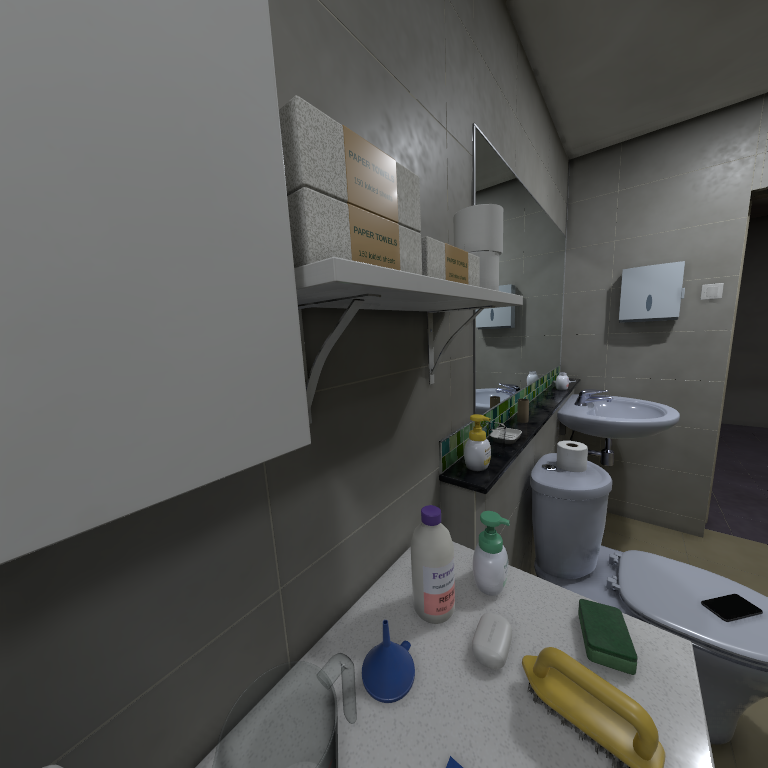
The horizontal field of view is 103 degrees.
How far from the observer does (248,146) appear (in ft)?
0.661

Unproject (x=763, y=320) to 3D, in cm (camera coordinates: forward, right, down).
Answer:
(363.6, 453.7, -75.9)

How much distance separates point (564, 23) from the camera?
1.124 m

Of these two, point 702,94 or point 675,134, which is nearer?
point 702,94

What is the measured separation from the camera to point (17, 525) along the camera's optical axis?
134 mm

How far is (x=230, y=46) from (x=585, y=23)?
5.552 feet

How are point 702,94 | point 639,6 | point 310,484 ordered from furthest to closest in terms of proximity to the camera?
point 702,94 > point 639,6 > point 310,484

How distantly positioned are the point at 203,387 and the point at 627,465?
2738 millimetres

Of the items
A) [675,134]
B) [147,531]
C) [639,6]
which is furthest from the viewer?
[675,134]

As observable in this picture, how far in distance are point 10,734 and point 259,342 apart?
0.423 m

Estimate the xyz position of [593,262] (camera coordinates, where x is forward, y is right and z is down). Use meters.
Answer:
(2.077, 1.431, -0.830)

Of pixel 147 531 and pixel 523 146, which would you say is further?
pixel 523 146

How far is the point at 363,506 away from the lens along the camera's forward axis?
62.8cm

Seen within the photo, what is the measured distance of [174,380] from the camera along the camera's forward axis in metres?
0.177

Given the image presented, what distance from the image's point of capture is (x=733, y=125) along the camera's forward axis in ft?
5.297

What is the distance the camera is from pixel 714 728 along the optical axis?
1.001m

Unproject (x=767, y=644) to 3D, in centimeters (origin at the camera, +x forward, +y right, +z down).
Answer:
(89.0, 112.2, 76.2)

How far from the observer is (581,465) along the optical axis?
48.44 inches

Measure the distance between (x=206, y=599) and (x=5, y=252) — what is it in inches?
17.13

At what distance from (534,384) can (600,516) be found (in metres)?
0.742

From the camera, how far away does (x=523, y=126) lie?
1275 mm

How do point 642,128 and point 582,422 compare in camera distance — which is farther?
point 642,128

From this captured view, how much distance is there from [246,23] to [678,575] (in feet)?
5.896
